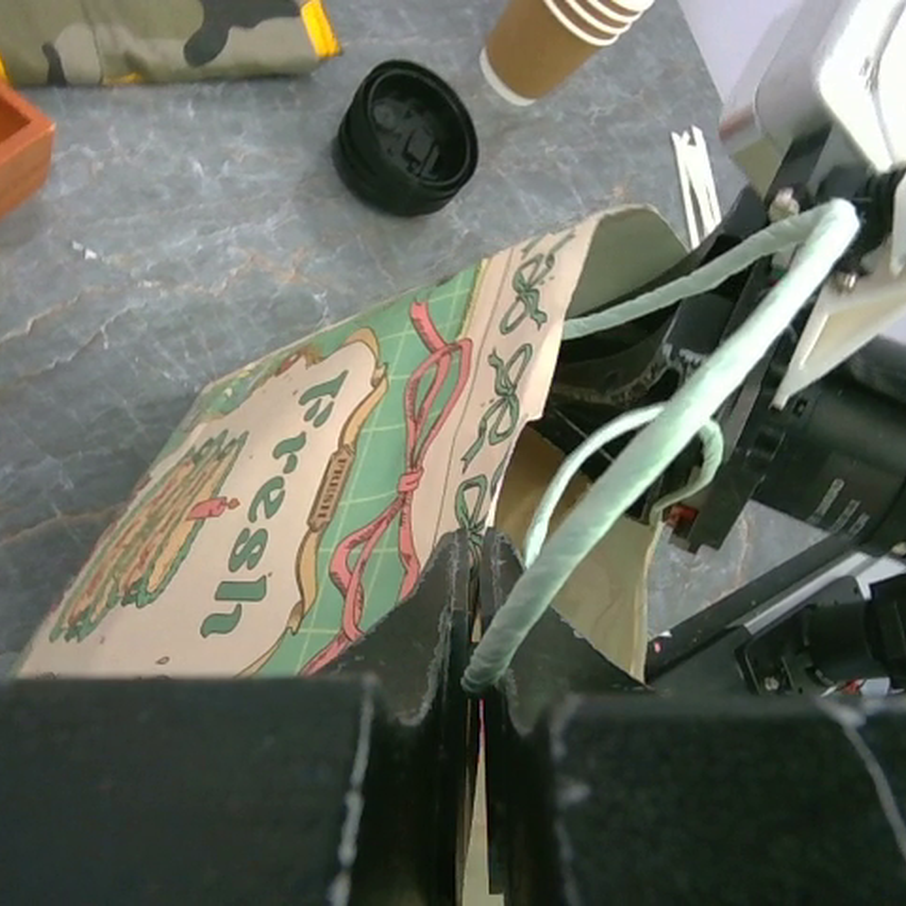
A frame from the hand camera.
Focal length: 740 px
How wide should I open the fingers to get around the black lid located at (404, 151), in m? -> 0.089 metres
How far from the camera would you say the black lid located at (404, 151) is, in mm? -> 488 millimetres
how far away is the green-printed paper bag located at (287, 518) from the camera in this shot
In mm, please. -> 197 millimetres
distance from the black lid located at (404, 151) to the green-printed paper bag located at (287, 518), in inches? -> 14.3 inches
